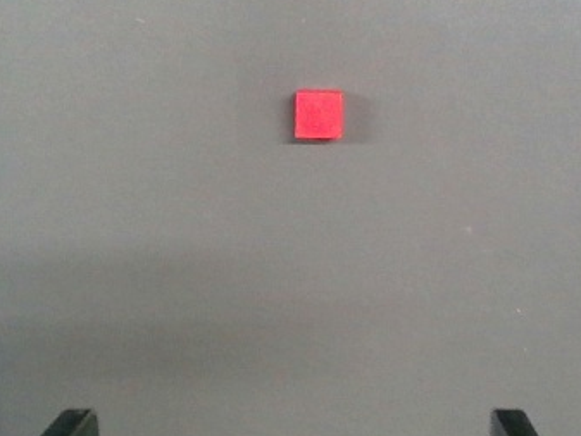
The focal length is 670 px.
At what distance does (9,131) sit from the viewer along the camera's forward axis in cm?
56.5

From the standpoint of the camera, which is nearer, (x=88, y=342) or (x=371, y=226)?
(x=371, y=226)

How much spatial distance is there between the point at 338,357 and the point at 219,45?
0.29m

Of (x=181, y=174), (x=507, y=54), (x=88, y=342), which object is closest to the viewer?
(x=507, y=54)

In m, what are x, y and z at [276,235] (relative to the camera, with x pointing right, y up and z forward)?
(-0.011, -0.014, 0.572)

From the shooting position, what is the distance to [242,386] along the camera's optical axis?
0.61 meters

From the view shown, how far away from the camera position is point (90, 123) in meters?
0.56

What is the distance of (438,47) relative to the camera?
1.737 ft

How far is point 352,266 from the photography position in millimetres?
574

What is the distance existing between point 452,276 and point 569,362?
0.440ft

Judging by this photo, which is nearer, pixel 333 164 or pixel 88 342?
pixel 333 164

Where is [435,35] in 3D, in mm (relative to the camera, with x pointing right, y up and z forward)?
(117, 147, 527)

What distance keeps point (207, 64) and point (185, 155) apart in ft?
0.26

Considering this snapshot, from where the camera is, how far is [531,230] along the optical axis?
55.8 centimetres

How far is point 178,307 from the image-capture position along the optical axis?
0.59m

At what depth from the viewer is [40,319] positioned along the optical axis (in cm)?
60.1

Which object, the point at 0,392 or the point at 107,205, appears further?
the point at 0,392

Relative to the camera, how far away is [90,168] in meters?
0.57

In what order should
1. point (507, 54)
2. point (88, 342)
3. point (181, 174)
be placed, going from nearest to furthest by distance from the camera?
point (507, 54), point (181, 174), point (88, 342)

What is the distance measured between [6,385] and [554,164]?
1.706ft

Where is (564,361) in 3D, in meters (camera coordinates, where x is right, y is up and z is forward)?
(0.244, -0.127, 0.583)

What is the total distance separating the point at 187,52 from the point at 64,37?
3.93 inches

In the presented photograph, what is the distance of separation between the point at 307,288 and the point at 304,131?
0.14 metres
